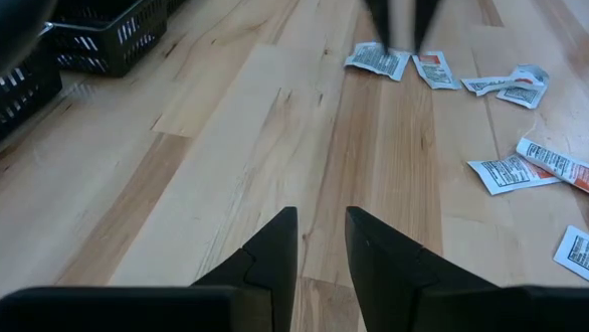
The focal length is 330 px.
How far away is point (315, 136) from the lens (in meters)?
0.251

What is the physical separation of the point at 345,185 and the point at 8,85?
0.836 ft

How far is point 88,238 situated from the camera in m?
0.190

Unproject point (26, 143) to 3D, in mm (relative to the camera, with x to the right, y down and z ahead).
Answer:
(-200, -17, 240)

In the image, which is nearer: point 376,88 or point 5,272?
point 5,272

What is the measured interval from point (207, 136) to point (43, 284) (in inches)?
5.27

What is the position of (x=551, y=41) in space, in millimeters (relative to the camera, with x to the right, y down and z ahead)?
(282, -136, 354)

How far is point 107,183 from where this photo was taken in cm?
21.7

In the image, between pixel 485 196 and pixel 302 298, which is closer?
pixel 302 298

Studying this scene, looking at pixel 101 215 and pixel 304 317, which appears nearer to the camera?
pixel 304 317

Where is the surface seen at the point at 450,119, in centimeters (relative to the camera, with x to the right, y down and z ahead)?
(12.8, -3.8, 26.6)

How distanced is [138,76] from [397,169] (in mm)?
243

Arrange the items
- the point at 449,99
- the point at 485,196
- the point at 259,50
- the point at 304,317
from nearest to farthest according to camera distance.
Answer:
1. the point at 304,317
2. the point at 485,196
3. the point at 449,99
4. the point at 259,50

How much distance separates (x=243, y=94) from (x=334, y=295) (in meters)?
0.185

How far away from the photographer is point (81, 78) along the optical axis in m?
0.295

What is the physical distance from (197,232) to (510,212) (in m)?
0.196

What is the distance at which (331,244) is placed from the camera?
0.190 m

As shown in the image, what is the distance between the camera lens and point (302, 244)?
0.623 ft

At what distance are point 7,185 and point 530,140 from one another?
378 millimetres

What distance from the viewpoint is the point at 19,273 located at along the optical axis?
17.6 centimetres

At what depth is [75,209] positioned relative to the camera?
0.203m

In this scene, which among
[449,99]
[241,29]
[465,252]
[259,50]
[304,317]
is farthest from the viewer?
[241,29]

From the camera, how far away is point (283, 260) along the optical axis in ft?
0.227
